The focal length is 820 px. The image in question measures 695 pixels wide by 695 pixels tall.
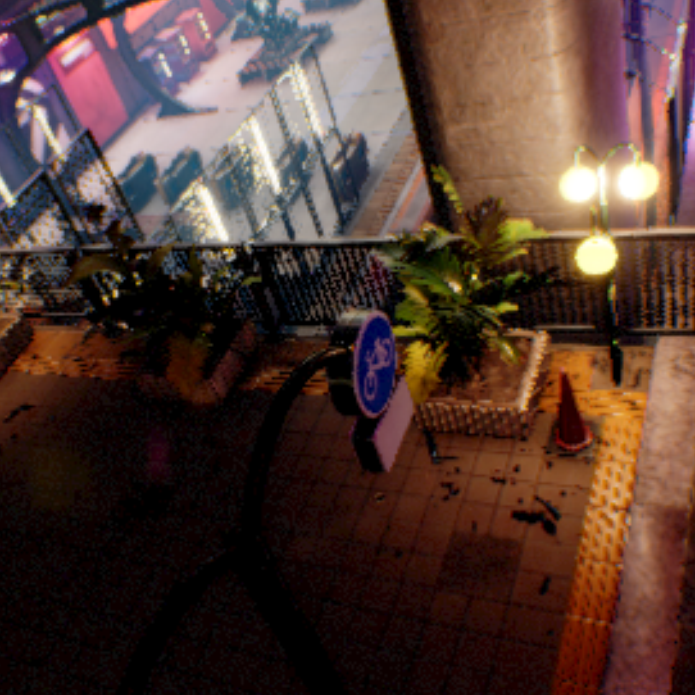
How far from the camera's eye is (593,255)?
20.9ft

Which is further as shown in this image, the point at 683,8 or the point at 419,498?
the point at 683,8

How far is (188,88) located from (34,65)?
37.8 ft

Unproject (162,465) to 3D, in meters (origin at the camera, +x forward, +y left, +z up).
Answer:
(8.52, 1.98, -1.24)

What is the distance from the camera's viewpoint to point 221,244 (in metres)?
9.11

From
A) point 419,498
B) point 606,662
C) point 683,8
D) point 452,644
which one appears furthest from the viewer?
point 683,8

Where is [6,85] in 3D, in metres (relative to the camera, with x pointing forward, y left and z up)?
(25.09, 10.82, 8.24)

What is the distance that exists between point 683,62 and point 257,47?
2566 centimetres

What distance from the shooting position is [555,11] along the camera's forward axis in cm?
701

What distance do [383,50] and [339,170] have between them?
11.2 m

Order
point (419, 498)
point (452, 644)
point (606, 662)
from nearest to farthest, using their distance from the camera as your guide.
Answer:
point (606, 662) < point (452, 644) < point (419, 498)

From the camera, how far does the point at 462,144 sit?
8.09 m

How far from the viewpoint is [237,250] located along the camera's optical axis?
884 cm

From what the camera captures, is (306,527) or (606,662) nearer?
(606,662)

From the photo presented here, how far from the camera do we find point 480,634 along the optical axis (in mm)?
6237

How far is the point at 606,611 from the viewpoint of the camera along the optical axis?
6.12 m

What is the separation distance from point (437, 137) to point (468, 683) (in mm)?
4972

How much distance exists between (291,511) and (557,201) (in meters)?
3.94

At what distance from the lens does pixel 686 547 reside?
6.32 meters

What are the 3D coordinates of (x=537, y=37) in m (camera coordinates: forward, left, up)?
(7.14, -1.58, 2.64)

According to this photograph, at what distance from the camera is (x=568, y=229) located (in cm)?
836

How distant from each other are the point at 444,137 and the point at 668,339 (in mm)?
2845

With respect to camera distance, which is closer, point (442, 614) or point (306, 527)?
point (442, 614)
